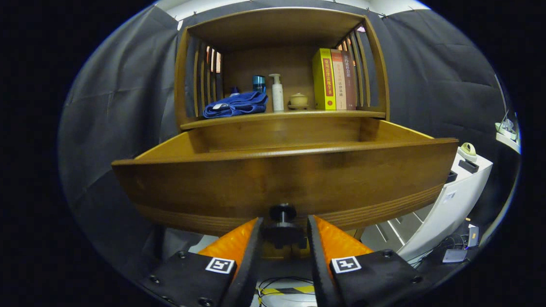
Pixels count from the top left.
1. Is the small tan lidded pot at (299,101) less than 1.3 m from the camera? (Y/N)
Y
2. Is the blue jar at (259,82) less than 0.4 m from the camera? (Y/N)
N
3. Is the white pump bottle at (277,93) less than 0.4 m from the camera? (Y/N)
N
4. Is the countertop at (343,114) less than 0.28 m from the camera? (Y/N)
N
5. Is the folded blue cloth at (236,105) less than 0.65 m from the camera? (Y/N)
Y
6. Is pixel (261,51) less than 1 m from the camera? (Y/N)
Y
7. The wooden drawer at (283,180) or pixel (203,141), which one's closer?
The wooden drawer at (283,180) is nearer.
